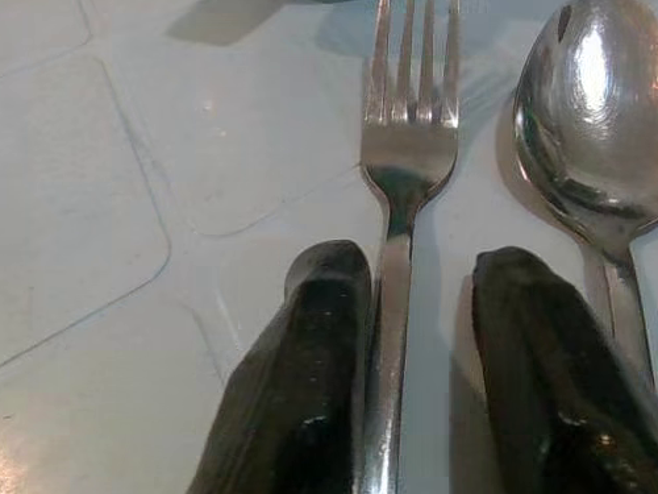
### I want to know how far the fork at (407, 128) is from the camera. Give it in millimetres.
The camera sees the fork at (407, 128) at a depth of 132 mm.

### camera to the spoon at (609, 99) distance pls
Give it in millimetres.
The z-distance from the camera to the spoon at (609, 99) is 113 mm.

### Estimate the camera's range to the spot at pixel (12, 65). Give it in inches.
The spot at pixel (12, 65) sits 7 in from the camera.

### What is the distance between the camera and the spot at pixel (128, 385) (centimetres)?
Seen from the camera, the spot at pixel (128, 385) lies at a depth of 10 cm.

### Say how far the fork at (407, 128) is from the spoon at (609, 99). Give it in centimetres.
Between the fork at (407, 128) and the spoon at (609, 99), the distance is 5 cm.

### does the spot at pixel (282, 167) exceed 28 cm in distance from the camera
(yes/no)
no

